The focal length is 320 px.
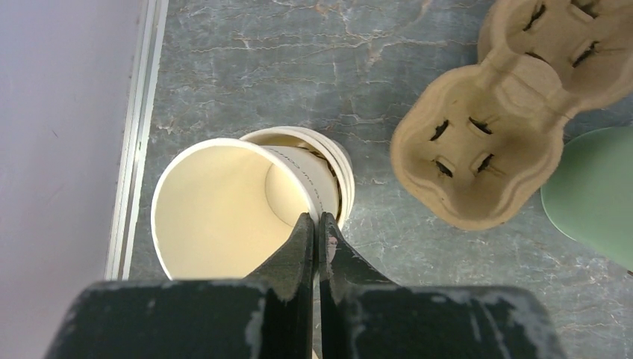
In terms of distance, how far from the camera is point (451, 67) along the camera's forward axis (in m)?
0.30

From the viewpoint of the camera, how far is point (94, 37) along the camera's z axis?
1.233 ft

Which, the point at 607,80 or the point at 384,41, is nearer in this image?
the point at 607,80

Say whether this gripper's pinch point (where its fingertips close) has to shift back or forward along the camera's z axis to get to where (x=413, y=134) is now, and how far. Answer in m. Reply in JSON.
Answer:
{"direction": "forward", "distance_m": 0.093}

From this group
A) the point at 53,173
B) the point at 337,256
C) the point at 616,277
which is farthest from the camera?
the point at 53,173

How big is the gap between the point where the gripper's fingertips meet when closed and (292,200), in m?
0.06

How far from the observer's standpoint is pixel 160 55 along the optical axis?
37.7 centimetres

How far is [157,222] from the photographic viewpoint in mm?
153

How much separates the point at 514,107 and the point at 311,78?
191 millimetres

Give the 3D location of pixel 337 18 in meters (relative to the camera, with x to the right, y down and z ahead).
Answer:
(0.016, -0.162, 0.322)

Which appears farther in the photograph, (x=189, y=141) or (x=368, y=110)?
(x=189, y=141)

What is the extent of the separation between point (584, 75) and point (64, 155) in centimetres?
52.5

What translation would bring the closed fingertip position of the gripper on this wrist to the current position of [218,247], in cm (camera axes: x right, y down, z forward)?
(-5.5, 1.8, 3.0)

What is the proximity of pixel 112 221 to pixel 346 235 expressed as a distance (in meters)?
0.35

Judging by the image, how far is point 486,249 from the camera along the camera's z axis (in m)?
0.31

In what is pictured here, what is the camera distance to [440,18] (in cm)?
29.8

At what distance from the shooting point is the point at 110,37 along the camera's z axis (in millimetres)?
394

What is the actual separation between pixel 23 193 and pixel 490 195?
471 millimetres

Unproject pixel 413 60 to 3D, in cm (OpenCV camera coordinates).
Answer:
(8.8, -11.5, 30.8)

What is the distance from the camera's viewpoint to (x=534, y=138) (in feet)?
0.75

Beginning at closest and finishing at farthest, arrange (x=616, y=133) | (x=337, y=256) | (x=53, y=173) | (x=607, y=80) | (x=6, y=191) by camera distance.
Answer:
(x=337, y=256) < (x=607, y=80) < (x=616, y=133) < (x=6, y=191) < (x=53, y=173)

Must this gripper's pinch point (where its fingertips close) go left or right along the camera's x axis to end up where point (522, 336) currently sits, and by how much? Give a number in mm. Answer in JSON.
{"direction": "right", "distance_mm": 21}

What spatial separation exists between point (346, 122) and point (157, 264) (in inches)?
11.82

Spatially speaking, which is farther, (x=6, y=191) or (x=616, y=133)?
(x=6, y=191)

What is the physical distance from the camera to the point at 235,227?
7.49 inches

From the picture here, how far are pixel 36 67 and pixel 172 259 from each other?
1.050 ft

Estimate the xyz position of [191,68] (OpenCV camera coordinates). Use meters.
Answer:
(-0.149, -0.128, 0.368)
